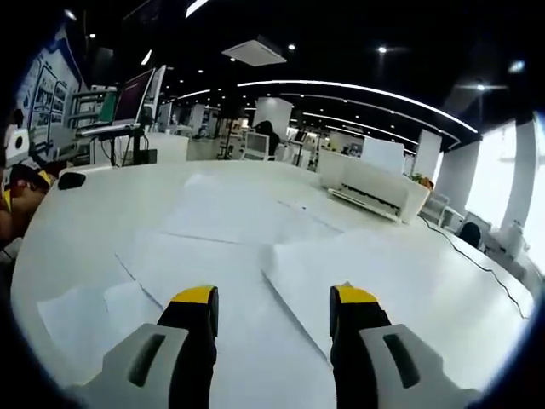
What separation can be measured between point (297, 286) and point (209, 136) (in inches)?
217.46

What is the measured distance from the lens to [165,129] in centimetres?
282.4

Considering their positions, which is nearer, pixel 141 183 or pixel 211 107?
pixel 141 183

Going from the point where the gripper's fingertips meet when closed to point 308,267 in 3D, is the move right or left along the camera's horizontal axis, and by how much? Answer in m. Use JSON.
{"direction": "right", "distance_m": 0.040}

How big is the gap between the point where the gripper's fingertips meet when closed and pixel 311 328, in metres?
0.076

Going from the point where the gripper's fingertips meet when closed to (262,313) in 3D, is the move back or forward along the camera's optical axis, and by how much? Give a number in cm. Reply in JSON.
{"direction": "forward", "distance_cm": 3.2}

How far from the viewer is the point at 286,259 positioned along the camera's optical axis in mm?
253

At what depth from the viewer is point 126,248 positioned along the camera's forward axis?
18.2 centimetres

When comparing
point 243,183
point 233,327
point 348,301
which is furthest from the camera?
point 243,183

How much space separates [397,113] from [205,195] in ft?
17.633

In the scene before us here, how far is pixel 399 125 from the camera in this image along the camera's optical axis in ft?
14.054

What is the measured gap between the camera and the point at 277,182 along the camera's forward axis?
0.635 meters

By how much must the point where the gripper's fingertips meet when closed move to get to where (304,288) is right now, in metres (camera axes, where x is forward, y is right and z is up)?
(0.077, 0.028, -0.045)

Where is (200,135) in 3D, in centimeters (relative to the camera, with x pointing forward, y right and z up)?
(484.8, -219.8, 216.3)

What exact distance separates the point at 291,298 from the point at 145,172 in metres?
0.568

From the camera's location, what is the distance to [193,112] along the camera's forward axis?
14.940 feet

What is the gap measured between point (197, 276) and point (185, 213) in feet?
0.528

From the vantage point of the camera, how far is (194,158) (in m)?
4.288

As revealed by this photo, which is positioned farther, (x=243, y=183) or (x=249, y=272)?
(x=243, y=183)

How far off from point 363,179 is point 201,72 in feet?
17.655

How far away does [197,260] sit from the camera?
8.25 inches

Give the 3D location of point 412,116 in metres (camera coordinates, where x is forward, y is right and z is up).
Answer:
(3.288, 3.789, 2.463)

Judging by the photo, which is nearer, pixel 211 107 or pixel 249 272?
pixel 249 272

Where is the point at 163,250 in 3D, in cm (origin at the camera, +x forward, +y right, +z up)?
(20.6, -14.8, -5.8)

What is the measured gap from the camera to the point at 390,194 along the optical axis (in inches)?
23.01

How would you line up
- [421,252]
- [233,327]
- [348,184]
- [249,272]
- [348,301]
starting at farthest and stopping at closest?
[348,184], [421,252], [249,272], [233,327], [348,301]

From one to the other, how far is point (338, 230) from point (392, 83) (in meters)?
3.959
